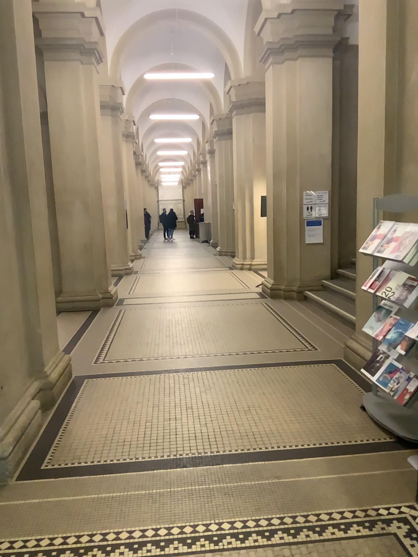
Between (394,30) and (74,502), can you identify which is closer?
(74,502)

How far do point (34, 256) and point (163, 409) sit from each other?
158 centimetres

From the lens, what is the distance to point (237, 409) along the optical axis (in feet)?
11.8

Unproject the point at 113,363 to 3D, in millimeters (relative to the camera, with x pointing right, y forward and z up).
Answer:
(-975, 4738, -936)

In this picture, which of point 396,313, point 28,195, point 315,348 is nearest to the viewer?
point 396,313

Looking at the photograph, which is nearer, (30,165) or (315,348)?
(30,165)

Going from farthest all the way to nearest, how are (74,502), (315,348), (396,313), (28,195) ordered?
(315,348) → (28,195) → (396,313) → (74,502)

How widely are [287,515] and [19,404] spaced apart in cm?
181

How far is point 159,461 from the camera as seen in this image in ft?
9.38

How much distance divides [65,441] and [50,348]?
3.48ft

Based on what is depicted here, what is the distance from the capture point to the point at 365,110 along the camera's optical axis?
419cm

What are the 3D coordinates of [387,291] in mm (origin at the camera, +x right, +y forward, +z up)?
(1242, 3191, -133)

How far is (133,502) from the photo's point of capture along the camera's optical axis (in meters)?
2.46

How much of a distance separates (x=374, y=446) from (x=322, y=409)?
61 cm

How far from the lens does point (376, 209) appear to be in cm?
395

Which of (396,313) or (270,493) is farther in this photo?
(396,313)

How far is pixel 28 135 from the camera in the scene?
364cm

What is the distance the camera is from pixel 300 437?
122 inches

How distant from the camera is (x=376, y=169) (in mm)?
4059

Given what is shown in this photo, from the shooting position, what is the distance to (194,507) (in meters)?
2.41

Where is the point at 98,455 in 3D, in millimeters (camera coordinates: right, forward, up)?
(-705, 2953, -1169)

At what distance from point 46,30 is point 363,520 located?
445 centimetres

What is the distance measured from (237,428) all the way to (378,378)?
1073 mm
